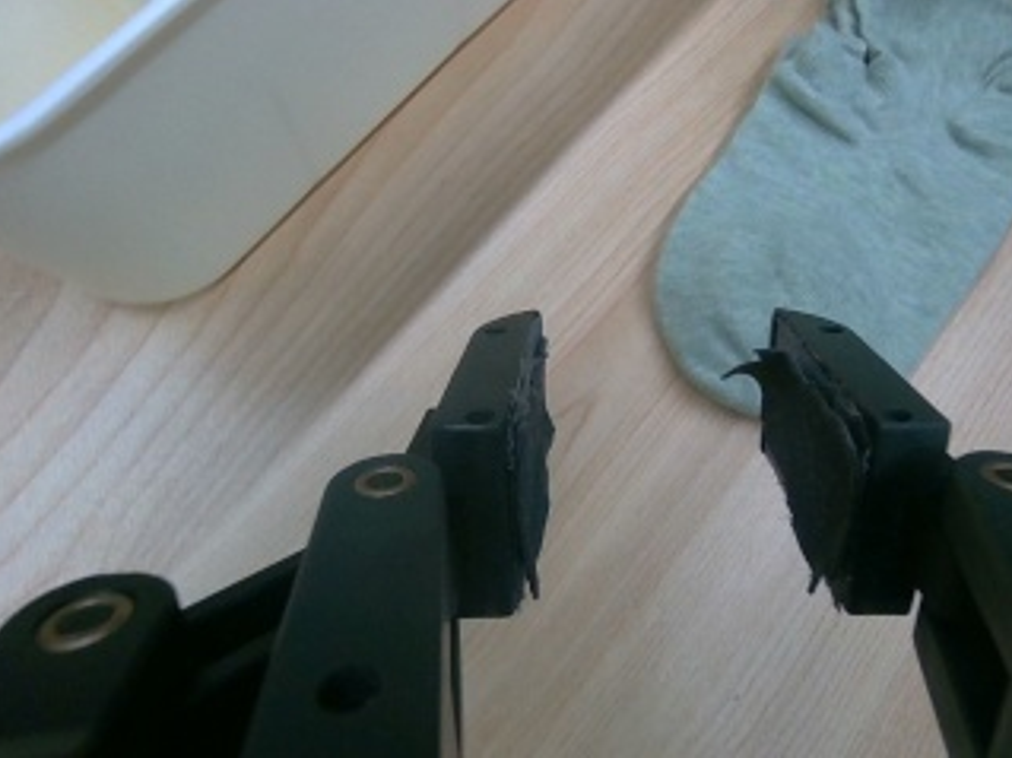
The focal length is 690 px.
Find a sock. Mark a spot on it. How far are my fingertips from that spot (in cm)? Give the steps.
Where the fingertips would meet: pixel (636, 347), depth ≈ 10.8 cm
Sock: pixel (854, 201), depth ≈ 20.3 cm
Ahead = object depth - fingertip depth = 20.3 - 10.8 = 9.5 cm
Right of the fingertips ≈ 6.9 cm
Down from the fingertips ≈ -4.8 cm
Distance = √(ahead² + right² + down²) = √(9.5² + 6.9² + (-4.8)²) = 12.7 cm
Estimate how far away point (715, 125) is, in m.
0.20
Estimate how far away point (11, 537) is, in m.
0.15
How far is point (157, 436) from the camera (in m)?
0.16
